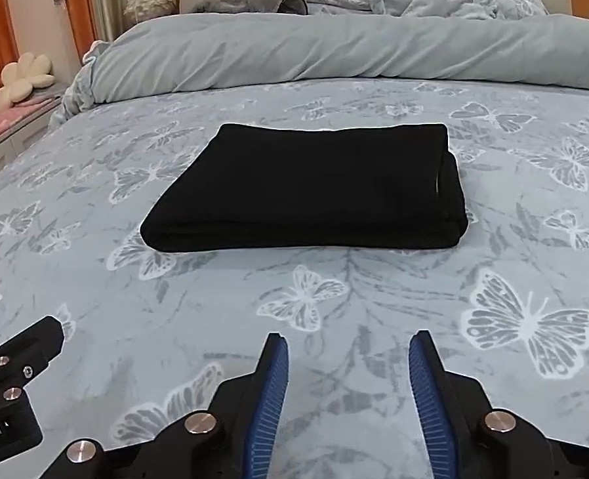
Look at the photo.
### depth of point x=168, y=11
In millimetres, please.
1922 mm

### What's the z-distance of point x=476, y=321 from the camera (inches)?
10.9 in

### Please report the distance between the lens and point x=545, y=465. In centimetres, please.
6.0 cm

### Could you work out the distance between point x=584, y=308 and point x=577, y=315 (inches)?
0.4 in

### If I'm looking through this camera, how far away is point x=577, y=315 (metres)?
0.258 m

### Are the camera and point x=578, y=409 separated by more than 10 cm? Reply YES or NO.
YES

